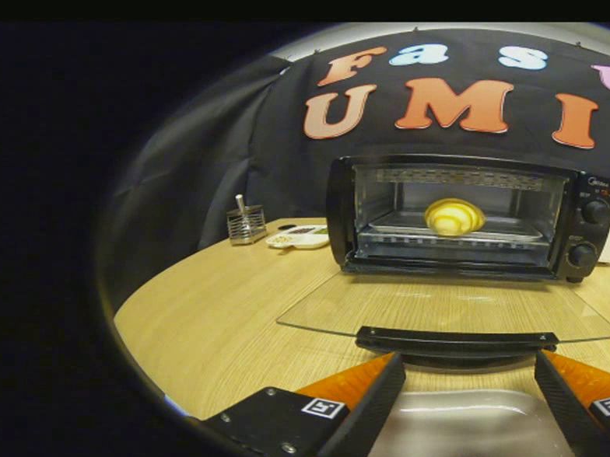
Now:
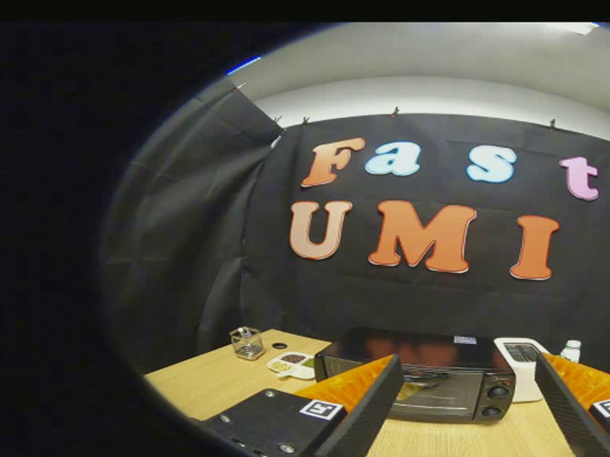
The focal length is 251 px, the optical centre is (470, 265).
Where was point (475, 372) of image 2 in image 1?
[543, 186]
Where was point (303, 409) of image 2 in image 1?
on the gripper
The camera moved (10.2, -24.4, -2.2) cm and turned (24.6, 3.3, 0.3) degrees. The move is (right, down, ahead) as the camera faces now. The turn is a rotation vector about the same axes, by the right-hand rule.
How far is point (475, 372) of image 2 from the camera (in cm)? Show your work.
In image 1: (543, 186)
Lens distortion: too large to triangulate
Depth by eye: about 50.7 cm
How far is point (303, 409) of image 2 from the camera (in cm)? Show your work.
In image 1: it moves with the camera, so can't triangulate
Depth by eye: about 6.0 cm
